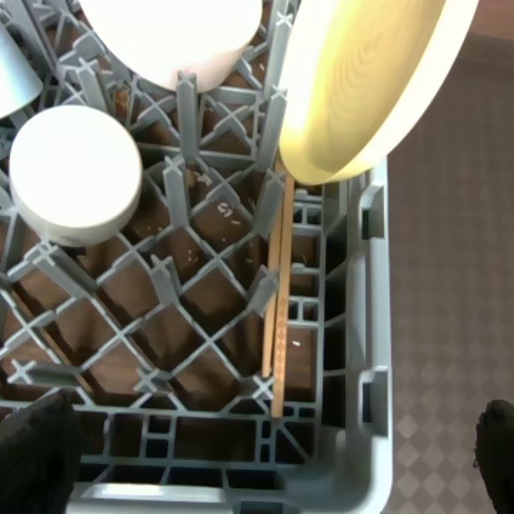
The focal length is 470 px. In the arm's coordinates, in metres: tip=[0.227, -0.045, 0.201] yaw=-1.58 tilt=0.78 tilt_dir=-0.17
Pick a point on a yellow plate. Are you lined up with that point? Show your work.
Yellow plate: at (343, 100)
Spot straight below the gripper: (224, 412)
Offset right in the image ≈ 0.059 m
Offset up in the image ≈ 0.180 m
Image right, in the arm's axes = (cos(yaw), sin(yaw)) = (cos(-1.58), sin(-1.58)) = (-0.009, -1.000)
Image up, in the arm's axes = (-sin(yaw), cos(yaw)) = (1.000, -0.009)
Move = offset right × image right + offset up × image up = 0.059 × (-0.009, -1.000) + 0.180 × (1.000, -0.009) = (0.179, -0.061) m
Goal = tip + move = (0.227, -0.045) + (0.179, -0.061) = (0.406, -0.106) m
Distance to move = √(0.179² + (-0.061)²) = 0.189 m
Lined up (within 0.02 m)? 0.189 ≥ 0.02, so no
